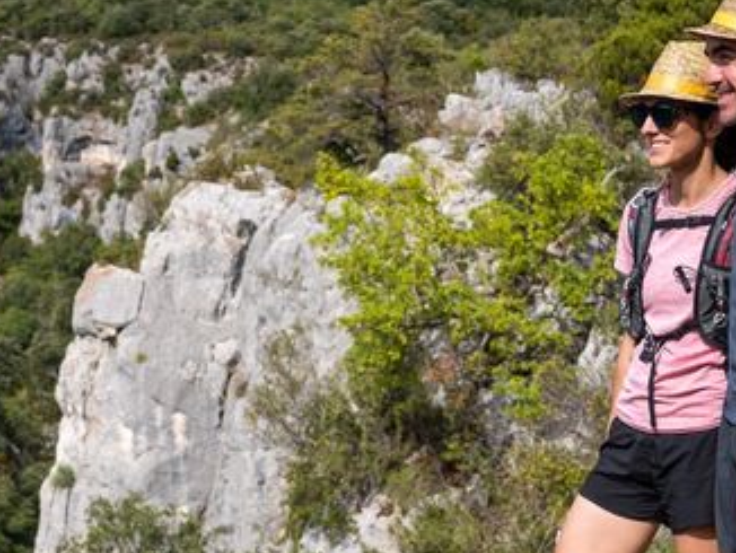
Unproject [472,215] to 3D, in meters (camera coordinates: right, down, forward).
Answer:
(1.15, -0.66, 14.66)

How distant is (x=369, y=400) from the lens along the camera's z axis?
1512 cm

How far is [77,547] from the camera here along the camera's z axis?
60.1 ft

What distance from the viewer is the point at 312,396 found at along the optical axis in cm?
1667

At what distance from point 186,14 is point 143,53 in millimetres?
4879

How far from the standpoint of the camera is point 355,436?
611 inches

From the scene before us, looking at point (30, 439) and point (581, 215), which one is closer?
point (581, 215)

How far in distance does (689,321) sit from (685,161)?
1.39 feet

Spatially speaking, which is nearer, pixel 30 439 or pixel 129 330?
pixel 129 330

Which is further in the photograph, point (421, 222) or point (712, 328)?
point (421, 222)

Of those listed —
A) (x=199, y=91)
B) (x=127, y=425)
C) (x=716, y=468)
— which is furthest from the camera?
(x=199, y=91)

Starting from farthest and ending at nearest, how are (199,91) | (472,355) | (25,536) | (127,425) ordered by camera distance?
1. (199,91)
2. (25,536)
3. (127,425)
4. (472,355)

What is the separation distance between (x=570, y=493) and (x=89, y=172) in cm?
6015

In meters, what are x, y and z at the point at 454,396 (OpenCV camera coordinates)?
(0.97, 1.34, 14.70)

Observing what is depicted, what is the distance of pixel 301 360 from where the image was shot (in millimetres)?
17196

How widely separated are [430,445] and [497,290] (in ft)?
6.34

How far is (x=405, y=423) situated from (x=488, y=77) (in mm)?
7559

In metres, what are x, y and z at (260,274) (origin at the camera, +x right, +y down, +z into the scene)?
(-1.53, -0.03, 18.69)

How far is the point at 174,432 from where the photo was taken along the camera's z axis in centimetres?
2000

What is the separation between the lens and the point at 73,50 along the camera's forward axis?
71410 millimetres

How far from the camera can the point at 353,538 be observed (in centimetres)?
1511

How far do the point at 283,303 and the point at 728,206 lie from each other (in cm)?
1475

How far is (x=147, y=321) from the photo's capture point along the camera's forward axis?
2081cm
